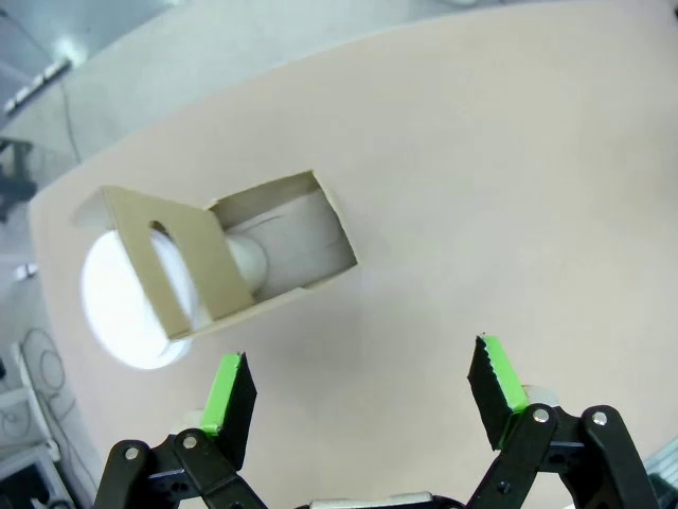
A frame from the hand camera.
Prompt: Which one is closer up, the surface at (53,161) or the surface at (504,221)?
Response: The surface at (504,221)

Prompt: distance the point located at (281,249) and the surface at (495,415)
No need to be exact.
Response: 30cm

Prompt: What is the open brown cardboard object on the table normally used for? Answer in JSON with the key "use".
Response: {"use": "holding or carrying items"}

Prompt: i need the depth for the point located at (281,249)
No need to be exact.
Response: 38cm

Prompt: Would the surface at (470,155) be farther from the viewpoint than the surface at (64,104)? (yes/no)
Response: No

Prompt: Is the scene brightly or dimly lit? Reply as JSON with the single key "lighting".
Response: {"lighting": "bright"}

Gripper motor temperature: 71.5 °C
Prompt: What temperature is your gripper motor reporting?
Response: My gripper motor is reporting 71.5 °C.

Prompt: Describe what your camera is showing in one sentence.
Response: An open brown cardboard container with a white rounded object inside it sits on a pale table beside a round white item, with black gripper fingers tipped in green in the foreground.

